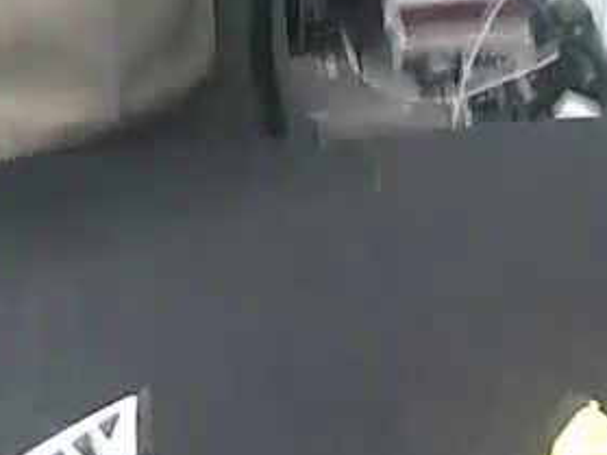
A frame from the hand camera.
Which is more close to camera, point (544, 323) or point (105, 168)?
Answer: point (544, 323)
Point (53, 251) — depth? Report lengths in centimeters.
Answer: 49.2
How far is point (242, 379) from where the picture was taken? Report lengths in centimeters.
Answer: 43.6
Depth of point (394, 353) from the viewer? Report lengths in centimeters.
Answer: 44.8
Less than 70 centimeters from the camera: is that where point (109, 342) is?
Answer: Yes.
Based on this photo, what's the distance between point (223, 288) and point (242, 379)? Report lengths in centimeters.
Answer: 5.6
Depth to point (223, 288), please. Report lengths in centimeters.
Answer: 47.5
